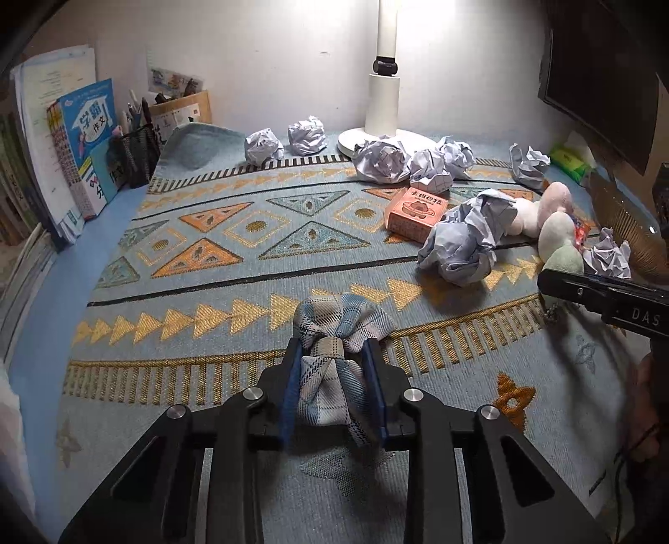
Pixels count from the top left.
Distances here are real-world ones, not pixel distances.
est. distance the spot at (269,469) to the spot at (420,299): 13.7 cm
camera depth of the spot at (256,331): 15.0 cm
the spot at (450,393) distance to camera: 12.1 cm
